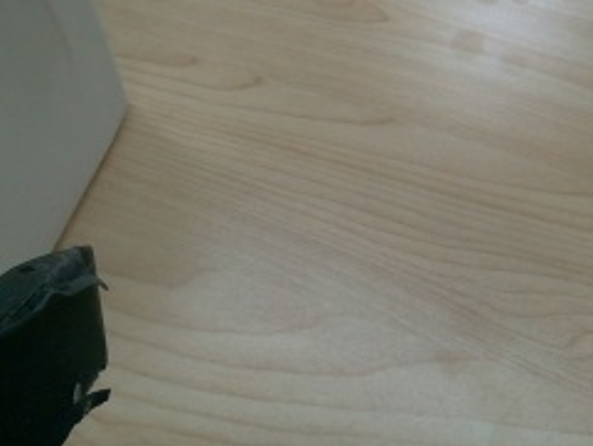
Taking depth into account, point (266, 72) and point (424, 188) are 9.3 cm apart.
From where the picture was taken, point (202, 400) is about 19.1 cm away.
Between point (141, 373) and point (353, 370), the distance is 7.7 cm.
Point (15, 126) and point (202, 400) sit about 10.9 cm from each other.
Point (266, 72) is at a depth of 25.7 cm.
